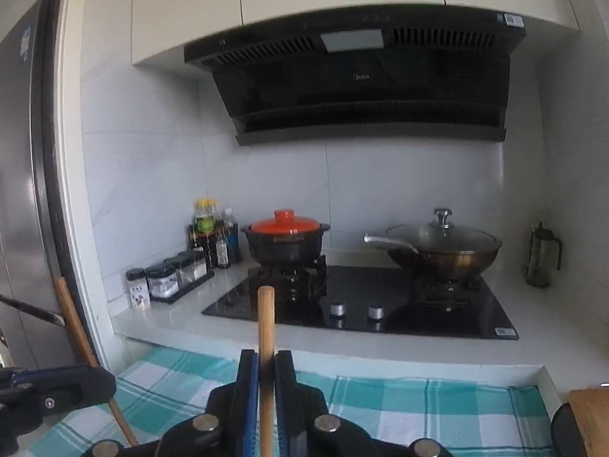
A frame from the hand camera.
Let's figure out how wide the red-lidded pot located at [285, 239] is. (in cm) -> 20.0cm
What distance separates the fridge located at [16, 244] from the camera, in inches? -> 34.1in
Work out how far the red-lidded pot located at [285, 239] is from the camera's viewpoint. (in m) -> 0.804m
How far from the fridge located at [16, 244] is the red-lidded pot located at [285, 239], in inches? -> 35.5in
